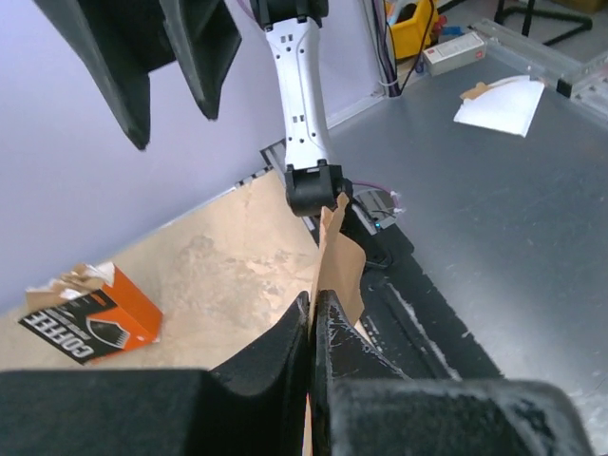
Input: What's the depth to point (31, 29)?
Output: around 611mm
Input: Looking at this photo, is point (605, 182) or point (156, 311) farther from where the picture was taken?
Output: point (156, 311)
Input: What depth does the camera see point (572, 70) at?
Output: around 696mm
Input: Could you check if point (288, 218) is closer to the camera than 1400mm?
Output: yep
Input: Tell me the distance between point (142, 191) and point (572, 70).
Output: around 842mm
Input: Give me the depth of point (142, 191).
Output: around 834mm
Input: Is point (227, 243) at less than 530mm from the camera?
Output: nope
